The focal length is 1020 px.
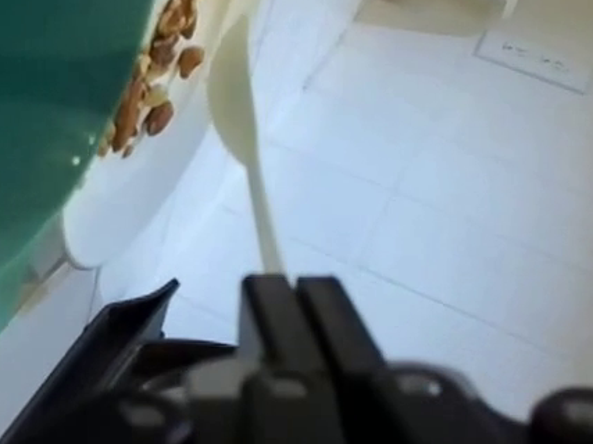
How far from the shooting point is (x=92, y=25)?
9.10 inches

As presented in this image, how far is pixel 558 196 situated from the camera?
941 mm

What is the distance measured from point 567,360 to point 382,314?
13.3 cm

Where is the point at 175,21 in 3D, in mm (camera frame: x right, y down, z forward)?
(-51, -85, 429)

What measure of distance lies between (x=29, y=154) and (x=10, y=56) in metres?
0.024

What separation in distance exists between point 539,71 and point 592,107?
6.8 cm

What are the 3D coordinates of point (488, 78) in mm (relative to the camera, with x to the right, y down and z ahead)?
(188, -146, 1084)

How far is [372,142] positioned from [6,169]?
716mm

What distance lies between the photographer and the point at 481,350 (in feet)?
2.461

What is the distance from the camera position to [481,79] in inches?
42.53

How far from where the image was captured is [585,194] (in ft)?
3.138

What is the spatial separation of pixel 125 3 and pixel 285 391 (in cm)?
12.8

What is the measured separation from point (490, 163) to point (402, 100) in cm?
10.7

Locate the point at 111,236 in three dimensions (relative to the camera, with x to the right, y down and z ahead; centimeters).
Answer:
(-8.4, 0.7, 45.9)

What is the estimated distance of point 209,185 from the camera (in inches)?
28.48

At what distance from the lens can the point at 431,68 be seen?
107.0 centimetres

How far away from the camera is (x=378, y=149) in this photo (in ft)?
3.042

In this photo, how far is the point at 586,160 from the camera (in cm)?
100.7
